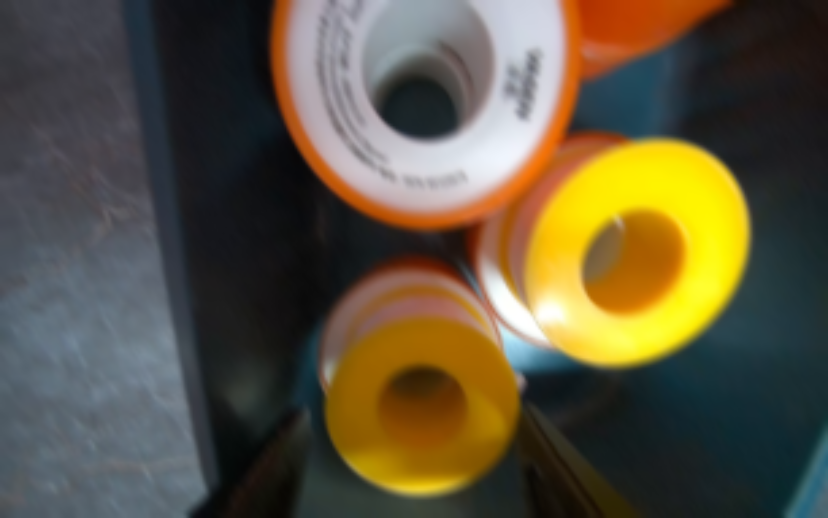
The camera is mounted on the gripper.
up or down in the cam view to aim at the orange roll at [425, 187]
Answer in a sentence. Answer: In my own camera frame, to point at the orange roll at [425, 187] I have to go up.
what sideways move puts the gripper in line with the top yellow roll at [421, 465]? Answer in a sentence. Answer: The off-center distance of the top yellow roll at [421, 465] from the gripper centerline is 0.003 m to the right.
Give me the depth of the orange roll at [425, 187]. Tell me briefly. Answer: The depth of the orange roll at [425, 187] is 0.071 m.
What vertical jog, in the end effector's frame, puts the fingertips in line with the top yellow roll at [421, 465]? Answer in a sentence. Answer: Viewed through the wrist-mounted camera, the top yellow roll at [421, 465] is displaced vertically from the gripper's boresight by 0.008 m down.
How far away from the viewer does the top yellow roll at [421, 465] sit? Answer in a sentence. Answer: From where the picture was taken, the top yellow roll at [421, 465] is about 0.091 m away.
